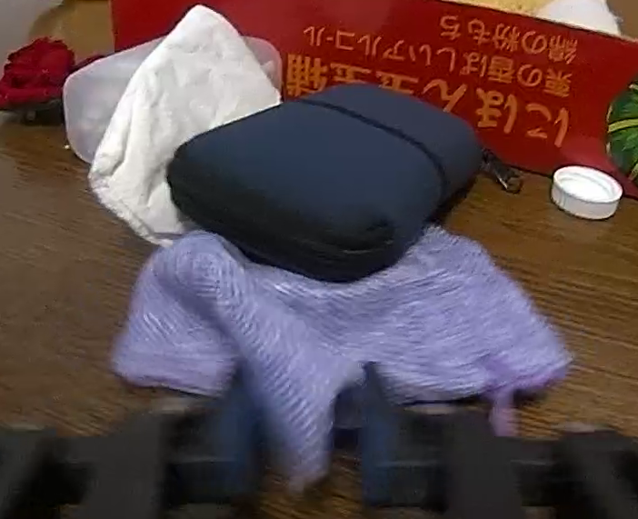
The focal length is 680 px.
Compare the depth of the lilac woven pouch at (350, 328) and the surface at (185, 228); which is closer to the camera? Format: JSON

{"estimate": "lilac woven pouch at (350, 328)"}

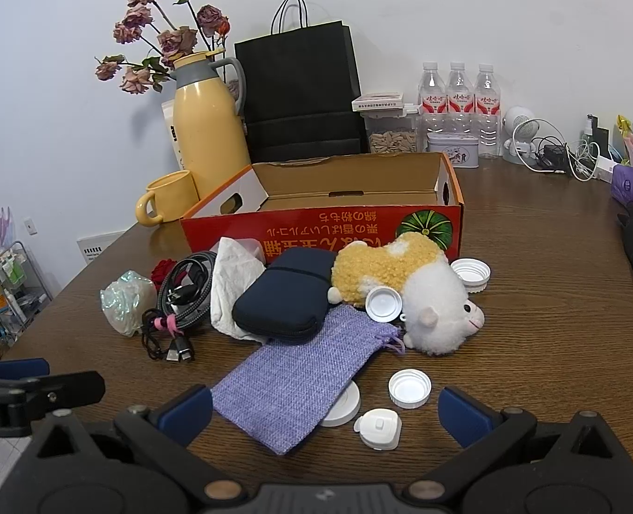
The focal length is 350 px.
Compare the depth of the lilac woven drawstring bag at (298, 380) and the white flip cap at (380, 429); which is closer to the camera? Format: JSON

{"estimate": "white flip cap"}

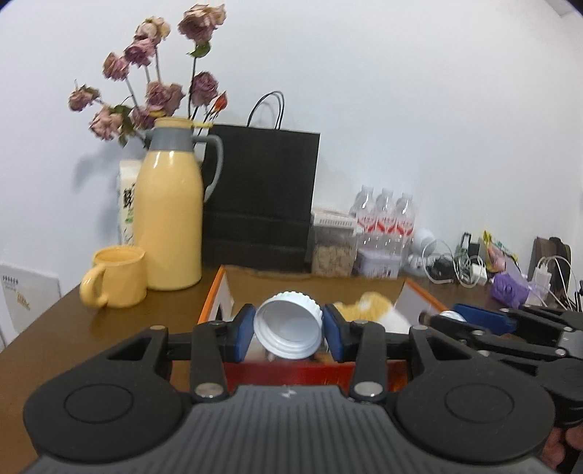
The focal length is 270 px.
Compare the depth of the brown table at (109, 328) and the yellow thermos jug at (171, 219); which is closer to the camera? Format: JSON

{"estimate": "brown table"}

